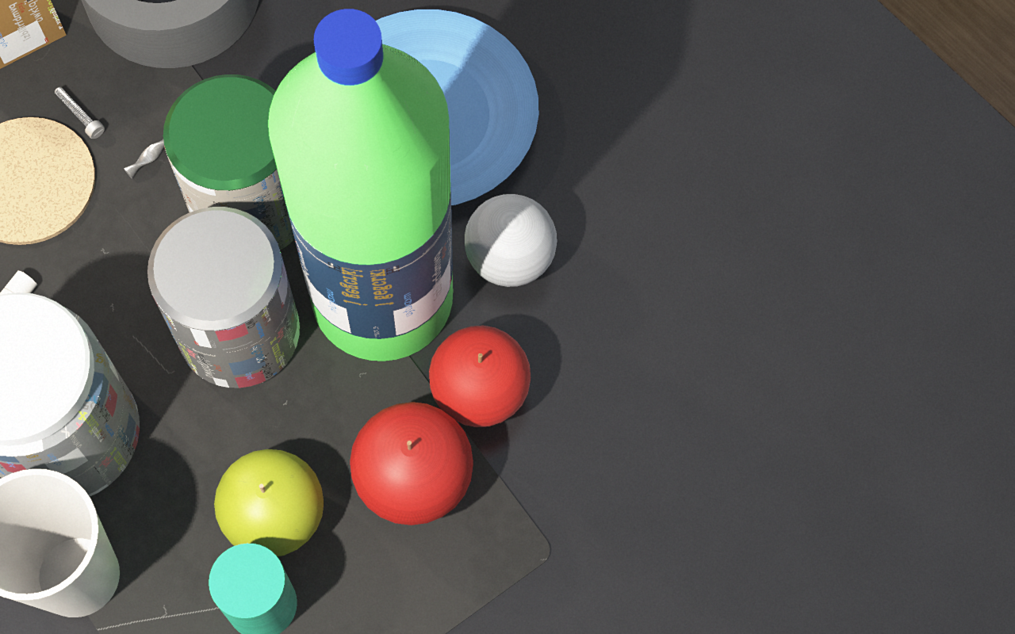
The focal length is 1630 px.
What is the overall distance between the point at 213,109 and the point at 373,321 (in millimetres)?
152

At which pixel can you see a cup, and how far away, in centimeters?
(53, 545), 94.3 centimeters

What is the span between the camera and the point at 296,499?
91.0 cm

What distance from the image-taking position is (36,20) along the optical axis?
1037 millimetres

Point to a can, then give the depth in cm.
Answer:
(227,150), 92.1 cm

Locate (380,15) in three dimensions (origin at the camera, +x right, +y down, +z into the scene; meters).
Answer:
(-0.085, -0.201, 1.082)

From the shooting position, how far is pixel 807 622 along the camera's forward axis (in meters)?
0.946

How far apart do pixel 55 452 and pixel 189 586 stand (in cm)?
12.6

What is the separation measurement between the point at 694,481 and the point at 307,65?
14.47 inches

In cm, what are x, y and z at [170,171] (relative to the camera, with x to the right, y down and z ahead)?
(-21.5, -9.3, 103.6)

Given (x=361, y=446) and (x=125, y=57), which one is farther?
(x=125, y=57)

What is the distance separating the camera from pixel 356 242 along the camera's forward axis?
0.823 metres

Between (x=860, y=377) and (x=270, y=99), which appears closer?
(x=270, y=99)

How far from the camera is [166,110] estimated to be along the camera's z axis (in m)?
1.051

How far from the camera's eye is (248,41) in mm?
1072

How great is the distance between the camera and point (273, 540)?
35.78 inches

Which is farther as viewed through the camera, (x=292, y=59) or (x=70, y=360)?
(x=292, y=59)

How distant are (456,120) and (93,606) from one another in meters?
0.378

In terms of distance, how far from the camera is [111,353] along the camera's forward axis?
3.257 ft
